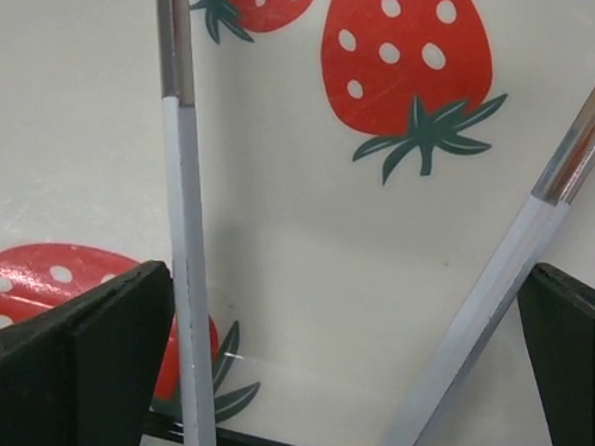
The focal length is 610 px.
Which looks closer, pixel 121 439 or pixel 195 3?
pixel 121 439

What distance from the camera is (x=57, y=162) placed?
0.175 metres

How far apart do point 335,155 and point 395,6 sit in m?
0.044

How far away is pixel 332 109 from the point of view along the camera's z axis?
16.6 centimetres

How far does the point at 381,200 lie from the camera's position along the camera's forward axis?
6.61 inches

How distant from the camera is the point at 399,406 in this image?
0.174 meters

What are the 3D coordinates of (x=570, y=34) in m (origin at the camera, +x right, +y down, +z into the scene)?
(0.075, -0.052, 0.157)

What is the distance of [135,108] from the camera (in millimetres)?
171

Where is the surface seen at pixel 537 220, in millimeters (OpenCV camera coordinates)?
(68, -1, 164)

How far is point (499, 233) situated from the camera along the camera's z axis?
0.166 meters

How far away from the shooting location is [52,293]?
17.9cm

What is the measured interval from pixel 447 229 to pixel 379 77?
0.046 m

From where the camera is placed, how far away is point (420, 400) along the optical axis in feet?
0.561

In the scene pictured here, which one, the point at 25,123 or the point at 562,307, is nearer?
the point at 562,307

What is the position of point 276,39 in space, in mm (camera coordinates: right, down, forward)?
(-5, -50, 166)

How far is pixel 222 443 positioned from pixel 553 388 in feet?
0.327

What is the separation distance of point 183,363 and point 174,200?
0.042m

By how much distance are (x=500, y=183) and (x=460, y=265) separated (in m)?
0.026

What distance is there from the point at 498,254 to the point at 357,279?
0.040 m

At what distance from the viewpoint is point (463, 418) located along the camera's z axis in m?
0.172

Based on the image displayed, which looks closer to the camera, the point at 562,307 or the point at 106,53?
the point at 562,307
